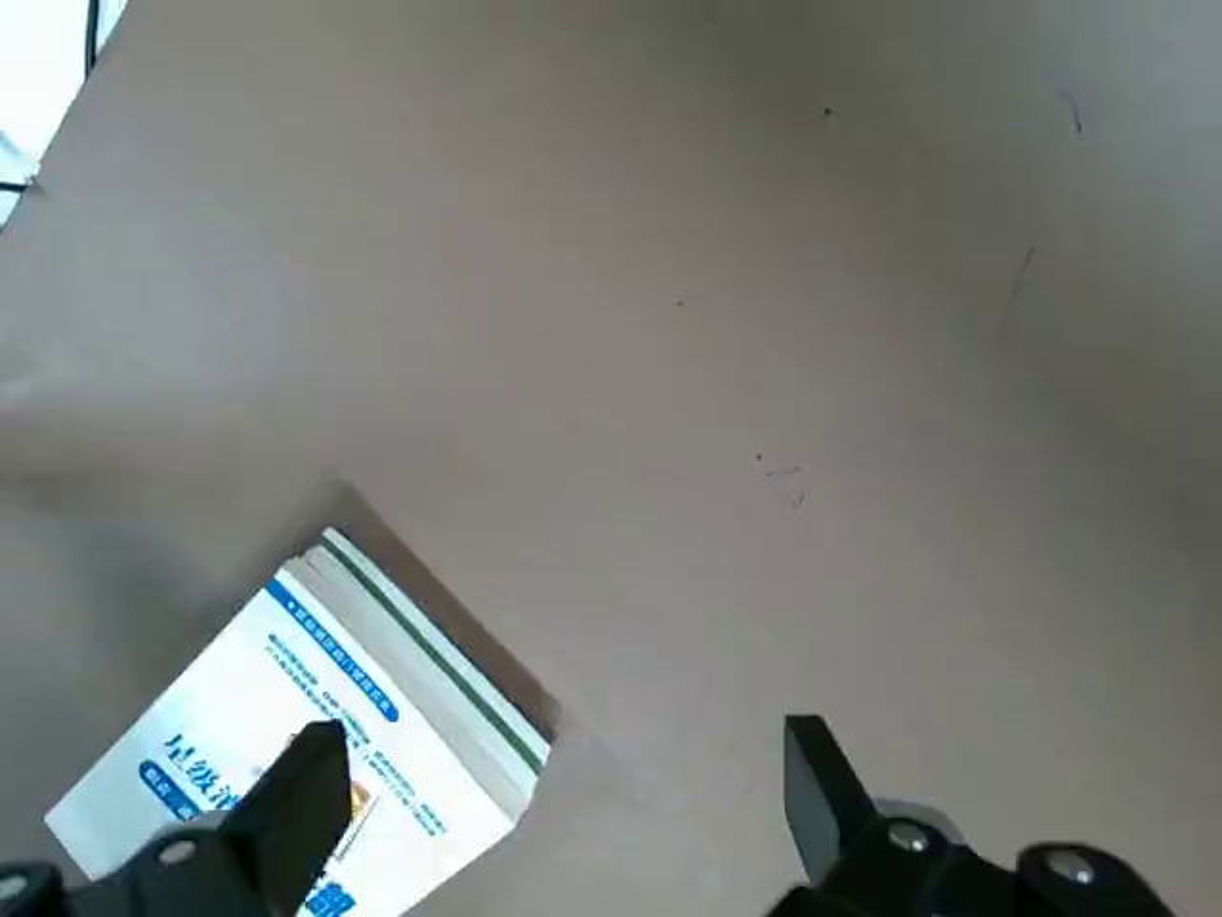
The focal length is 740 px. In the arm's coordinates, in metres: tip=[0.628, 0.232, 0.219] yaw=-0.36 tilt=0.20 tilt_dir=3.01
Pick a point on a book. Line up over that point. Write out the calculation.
Book: pixel (329, 644)
Spot straight below the gripper: (681, 504)
Offset right in the image ≈ -0.165 m
Offset up in the image ≈ -0.064 m
Image right, in the arm's axes = (cos(yaw), sin(yaw)) = (cos(-0.36), sin(-0.36)) = (0.936, -0.352)
Image up, in the arm's axes = (-sin(yaw), cos(yaw)) = (0.352, 0.936)
Move = offset right · image right + offset up · image up = -0.165 · (0.936, -0.352) + (-0.064) · (0.352, 0.936) = (-0.177, -0.002) m
Goal = tip + move = (0.628, 0.232) + (-0.177, -0.002) = (0.451, 0.230) m
Length of the move = √((-0.177)² + (-0.002)²) = 0.177 m
Already lined up (within 0.02 m)? 0.177 ≥ 0.02, so no
